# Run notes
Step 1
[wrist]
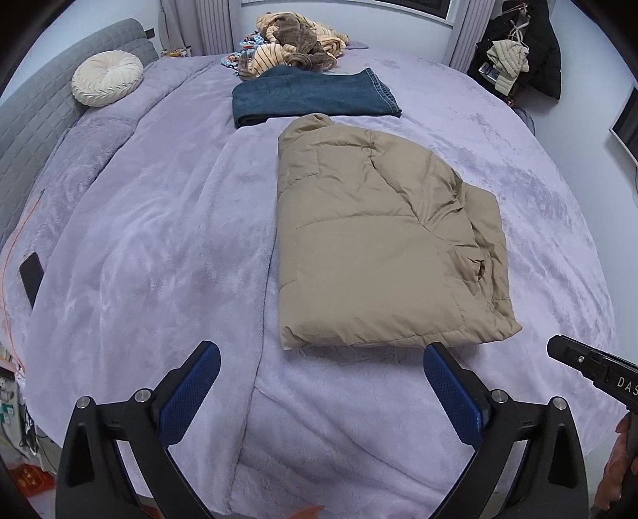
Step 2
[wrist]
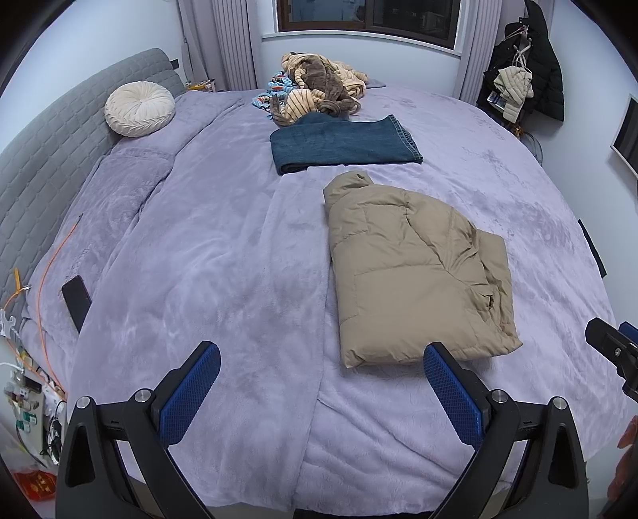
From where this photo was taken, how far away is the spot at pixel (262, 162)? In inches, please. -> Somewhere near 24.2 inches.
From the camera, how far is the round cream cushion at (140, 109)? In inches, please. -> It's roughly 26.3 inches from the lens.
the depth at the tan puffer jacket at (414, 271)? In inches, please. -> Around 12.4 inches.
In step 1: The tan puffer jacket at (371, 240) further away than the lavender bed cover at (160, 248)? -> No.
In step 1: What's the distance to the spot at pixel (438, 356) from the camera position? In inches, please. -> The camera is 3.8 inches from the spot at pixel (438, 356).
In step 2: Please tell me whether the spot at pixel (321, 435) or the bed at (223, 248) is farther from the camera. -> Farther: the bed at (223, 248)
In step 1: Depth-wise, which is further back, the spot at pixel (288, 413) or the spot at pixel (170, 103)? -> It's the spot at pixel (170, 103).
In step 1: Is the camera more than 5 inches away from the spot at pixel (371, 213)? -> Yes.
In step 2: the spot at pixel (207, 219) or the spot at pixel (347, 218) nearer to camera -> The closer one is the spot at pixel (347, 218).
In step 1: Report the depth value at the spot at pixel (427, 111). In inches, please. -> About 22.5 inches.
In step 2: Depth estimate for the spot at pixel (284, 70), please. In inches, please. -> Looks like 32.9 inches.
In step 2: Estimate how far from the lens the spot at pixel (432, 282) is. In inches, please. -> Approximately 11.9 inches.
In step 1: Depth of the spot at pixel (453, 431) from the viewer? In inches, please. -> 8.9 inches, roughly.
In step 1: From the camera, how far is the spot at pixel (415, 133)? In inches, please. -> It's 19.2 inches away.
